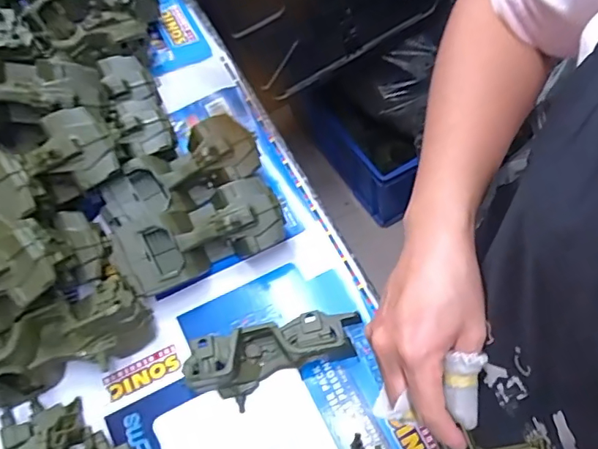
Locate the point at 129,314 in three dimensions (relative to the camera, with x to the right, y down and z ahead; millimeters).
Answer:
(-161, 91, 511)

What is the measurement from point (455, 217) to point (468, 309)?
2.25 inches

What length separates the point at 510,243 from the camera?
0.235 metres

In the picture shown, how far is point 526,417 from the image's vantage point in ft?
0.844

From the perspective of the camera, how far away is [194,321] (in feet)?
1.875

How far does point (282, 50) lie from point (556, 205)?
85.8 cm

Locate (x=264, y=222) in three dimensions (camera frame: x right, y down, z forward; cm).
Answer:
(-3.4, 0.0, 56.1)

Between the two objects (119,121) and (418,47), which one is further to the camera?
(418,47)

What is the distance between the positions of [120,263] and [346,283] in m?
0.238

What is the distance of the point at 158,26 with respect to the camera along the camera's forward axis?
32.22 inches

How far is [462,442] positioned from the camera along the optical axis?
26.7 cm

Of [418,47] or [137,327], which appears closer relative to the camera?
[137,327]

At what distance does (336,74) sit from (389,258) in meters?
0.640

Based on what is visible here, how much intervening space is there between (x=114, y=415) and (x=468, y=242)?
418 mm

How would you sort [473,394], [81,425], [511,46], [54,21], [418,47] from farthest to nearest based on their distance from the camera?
[418,47], [54,21], [81,425], [511,46], [473,394]

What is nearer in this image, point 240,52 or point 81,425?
point 81,425

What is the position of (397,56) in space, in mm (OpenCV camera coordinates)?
(213, -347, 1086)

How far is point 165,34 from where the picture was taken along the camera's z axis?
81.8 centimetres

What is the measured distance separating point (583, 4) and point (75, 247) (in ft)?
1.661

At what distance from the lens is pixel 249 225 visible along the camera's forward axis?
0.552 m

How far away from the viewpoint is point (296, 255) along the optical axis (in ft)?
1.958

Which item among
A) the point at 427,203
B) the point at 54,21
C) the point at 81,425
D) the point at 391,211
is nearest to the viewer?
the point at 427,203

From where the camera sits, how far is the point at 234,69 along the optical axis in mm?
767
